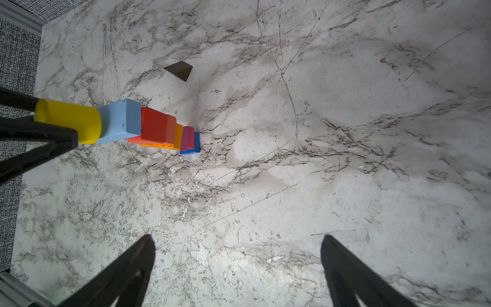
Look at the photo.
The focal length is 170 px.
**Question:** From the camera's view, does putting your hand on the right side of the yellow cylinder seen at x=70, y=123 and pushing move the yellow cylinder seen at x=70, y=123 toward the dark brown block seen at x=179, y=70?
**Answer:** no

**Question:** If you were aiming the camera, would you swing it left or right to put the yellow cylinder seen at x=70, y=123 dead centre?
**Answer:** left

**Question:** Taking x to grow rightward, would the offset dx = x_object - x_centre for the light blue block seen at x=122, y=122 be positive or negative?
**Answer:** negative

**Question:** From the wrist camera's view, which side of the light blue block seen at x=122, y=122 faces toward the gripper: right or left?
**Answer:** right

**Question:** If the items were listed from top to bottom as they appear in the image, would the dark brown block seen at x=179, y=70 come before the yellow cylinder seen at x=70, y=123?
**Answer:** yes

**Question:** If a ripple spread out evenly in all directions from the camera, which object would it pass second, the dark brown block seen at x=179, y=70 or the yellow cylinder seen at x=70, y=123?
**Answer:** the dark brown block

